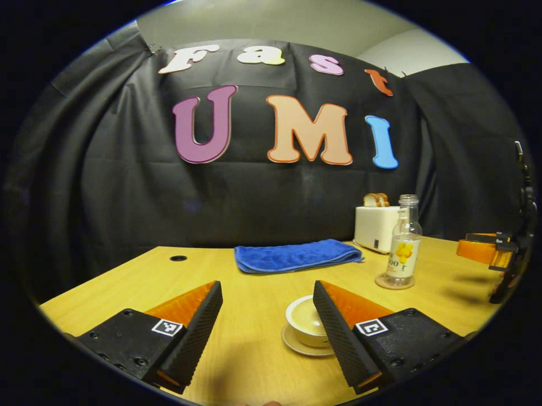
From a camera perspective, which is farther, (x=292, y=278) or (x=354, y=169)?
(x=354, y=169)

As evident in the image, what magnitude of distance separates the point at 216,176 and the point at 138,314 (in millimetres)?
553

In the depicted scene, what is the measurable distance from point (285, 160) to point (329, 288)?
0.52m

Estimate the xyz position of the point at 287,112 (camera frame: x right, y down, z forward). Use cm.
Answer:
(6.0, -37.5, 58.2)

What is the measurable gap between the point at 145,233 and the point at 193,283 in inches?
14.62

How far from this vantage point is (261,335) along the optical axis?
0.531 ft

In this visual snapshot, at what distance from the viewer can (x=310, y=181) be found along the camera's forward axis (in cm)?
61.3

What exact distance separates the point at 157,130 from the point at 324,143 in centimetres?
62.0

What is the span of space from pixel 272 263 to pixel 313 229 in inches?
10.68

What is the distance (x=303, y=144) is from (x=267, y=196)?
24.1cm

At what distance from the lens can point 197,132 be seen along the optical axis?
54.7 centimetres

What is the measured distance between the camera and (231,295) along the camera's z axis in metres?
0.27

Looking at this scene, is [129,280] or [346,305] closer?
[346,305]

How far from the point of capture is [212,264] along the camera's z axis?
0.44m

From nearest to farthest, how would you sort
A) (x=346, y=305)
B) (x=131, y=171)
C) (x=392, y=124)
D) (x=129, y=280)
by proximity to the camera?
(x=346, y=305) → (x=129, y=280) → (x=131, y=171) → (x=392, y=124)

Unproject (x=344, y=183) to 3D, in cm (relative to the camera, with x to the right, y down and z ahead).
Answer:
(27.0, -8.3, 62.6)

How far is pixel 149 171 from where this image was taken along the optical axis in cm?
52.5

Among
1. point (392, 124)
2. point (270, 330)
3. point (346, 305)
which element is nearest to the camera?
point (346, 305)

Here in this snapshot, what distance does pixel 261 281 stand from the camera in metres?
0.34

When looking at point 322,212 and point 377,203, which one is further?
point 322,212

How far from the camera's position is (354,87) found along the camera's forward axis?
0.62 meters

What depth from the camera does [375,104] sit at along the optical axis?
2.073 feet

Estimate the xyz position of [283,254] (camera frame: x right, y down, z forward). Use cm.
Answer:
(3.4, 15.4, 45.7)
